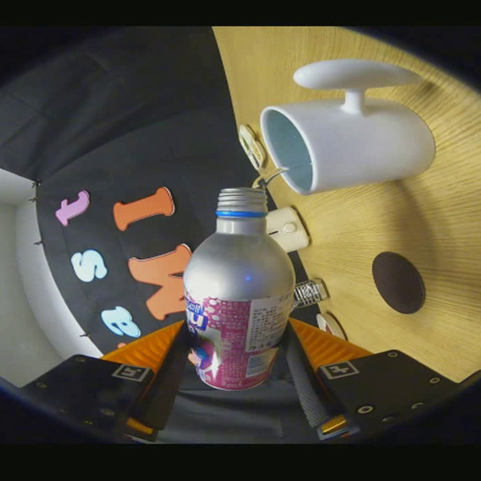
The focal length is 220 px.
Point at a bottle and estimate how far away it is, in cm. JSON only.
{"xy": [237, 297], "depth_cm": 10.1}
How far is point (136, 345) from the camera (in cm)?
10.3
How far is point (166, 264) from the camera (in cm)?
92.8
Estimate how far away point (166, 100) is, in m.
0.736
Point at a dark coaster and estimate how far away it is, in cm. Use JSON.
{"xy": [398, 282], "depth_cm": 19.0}
